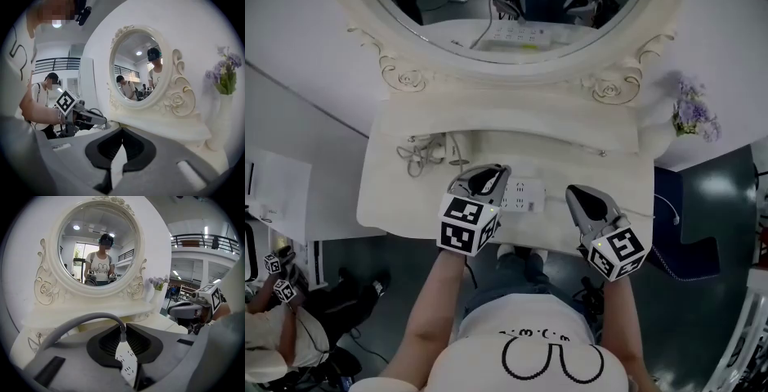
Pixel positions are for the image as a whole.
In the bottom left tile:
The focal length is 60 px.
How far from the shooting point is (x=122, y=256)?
12.78 inches

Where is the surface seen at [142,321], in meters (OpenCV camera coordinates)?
(0.127, 0.181, 0.347)

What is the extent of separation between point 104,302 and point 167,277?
18.28 inches

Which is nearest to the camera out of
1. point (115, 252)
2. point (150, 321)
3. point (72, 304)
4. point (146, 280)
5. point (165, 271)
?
point (72, 304)

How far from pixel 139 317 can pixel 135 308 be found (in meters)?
0.074

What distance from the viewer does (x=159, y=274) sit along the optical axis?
565 mm

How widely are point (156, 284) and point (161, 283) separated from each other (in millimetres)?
40

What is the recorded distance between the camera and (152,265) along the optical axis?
458 millimetres

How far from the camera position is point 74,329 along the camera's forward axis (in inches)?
6.02

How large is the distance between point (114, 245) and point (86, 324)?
471mm

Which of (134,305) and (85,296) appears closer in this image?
(85,296)

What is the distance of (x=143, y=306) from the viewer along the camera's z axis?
1.181 feet

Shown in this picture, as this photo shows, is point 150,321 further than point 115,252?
Yes

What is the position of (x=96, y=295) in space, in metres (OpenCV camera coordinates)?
(-0.127, 0.005, 0.270)

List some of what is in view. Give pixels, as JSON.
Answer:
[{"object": "grey cord", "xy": [87, 318]}]

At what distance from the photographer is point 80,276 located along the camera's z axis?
0.808 ft

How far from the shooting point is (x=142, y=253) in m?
0.333

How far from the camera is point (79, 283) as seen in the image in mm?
231
